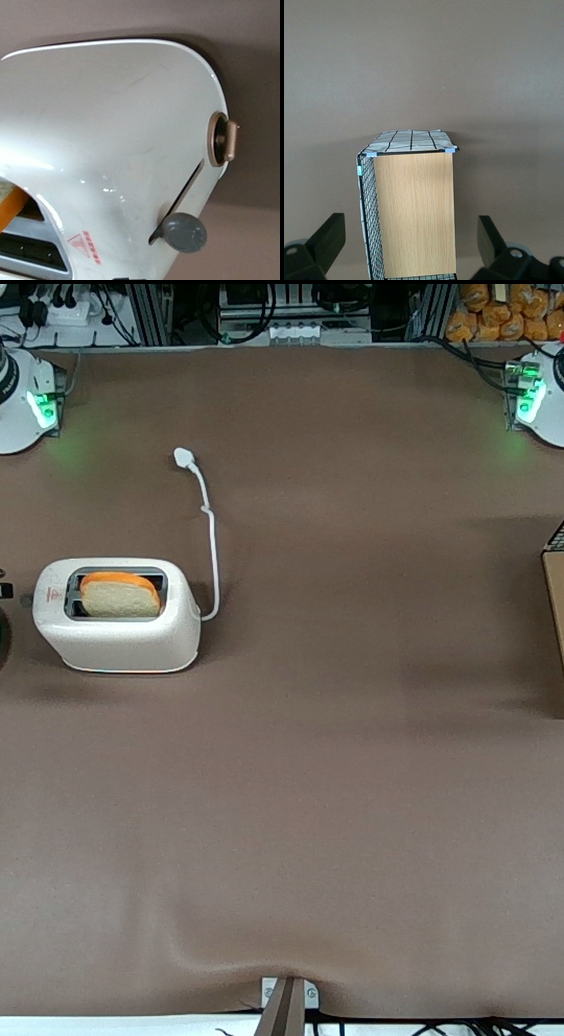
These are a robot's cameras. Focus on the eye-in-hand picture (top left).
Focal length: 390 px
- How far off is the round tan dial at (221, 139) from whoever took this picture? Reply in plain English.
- Around 0.275 m.
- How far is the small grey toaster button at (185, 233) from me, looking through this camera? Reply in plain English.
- The small grey toaster button at (185, 233) sits about 0.198 m away.
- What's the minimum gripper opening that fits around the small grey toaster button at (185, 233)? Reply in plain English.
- Approximately 0.025 m.
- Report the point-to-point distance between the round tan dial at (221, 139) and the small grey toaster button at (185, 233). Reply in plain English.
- roughly 0.097 m
